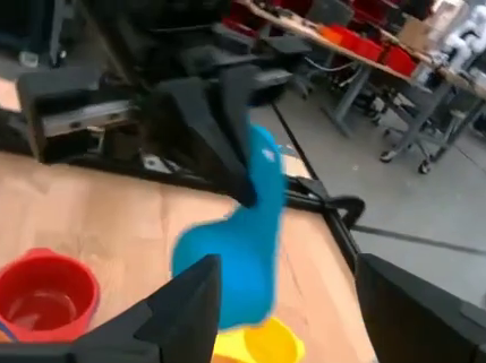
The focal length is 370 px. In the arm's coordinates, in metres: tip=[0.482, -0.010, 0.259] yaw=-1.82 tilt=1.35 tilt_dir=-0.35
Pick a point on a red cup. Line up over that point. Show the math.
Red cup: pixel (37, 303)
Going straight down, the gripper lands: below the picture
Gap right in the picture ≈ -0.118 m
Gap up in the picture ≈ 0.136 m
Picture right, in the arm's axes = (cos(yaw), sin(yaw)) = (cos(-1.82), sin(-1.82)) = (-0.247, -0.969)
Picture up, in the arm's axes = (-sin(yaw), cos(yaw)) = (0.969, -0.247)
Move = gap right * picture right + gap up * picture up = -0.118 * (-0.247, -0.969) + 0.136 * (0.969, -0.247) = (0.161, 0.081) m
New position = tip + move = (0.482, -0.010) + (0.161, 0.081) = (0.643, 0.071) m
Distance to move = sqrt(0.161^2 + 0.081^2) = 0.180 m
Already lined up (within 0.02 m)? 0.180 >= 0.02, so no
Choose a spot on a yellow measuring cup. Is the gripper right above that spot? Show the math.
Yellow measuring cup: pixel (266, 349)
Going straight down, the gripper lands: below the picture
Gap right in the picture ≈ 0.106 m
Gap up in the picture ≈ 0.154 m
Picture right, in the arm's axes = (cos(yaw), sin(yaw)) = (cos(-1.82), sin(-1.82)) = (-0.247, -0.969)
Picture up, in the arm's axes = (-sin(yaw), cos(yaw)) = (0.969, -0.247)
Move = gap right * picture right + gap up * picture up = 0.106 * (-0.247, -0.969) + 0.154 * (0.969, -0.247) = (0.123, -0.141) m
New position = tip + move = (0.482, -0.010) + (0.123, -0.141) = (0.605, -0.151) m
Distance to move = sqrt(0.123^2 + (-0.141)^2) = 0.187 m
Lined up (within 0.02 m)? 0.187 >= 0.02, so no
